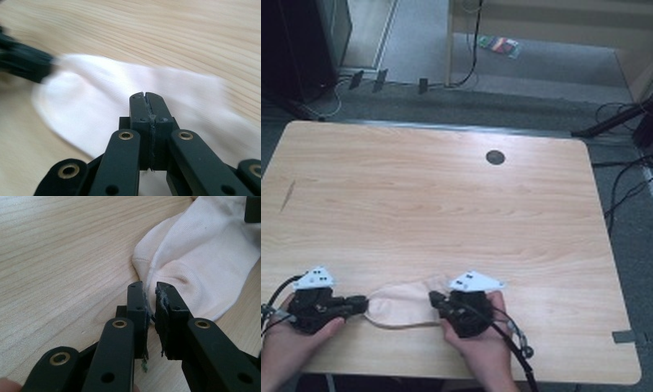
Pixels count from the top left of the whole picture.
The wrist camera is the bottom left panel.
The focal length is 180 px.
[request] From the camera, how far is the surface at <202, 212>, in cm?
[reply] Estimated at 15.2 cm.
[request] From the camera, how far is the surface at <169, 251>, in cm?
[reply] Estimated at 11.8 cm.
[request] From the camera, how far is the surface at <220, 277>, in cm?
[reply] Estimated at 14.1 cm.
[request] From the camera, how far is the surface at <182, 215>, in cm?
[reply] Estimated at 13.5 cm.
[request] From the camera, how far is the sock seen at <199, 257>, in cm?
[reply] Estimated at 14.1 cm.
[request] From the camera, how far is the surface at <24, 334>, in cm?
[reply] Estimated at 8.4 cm.
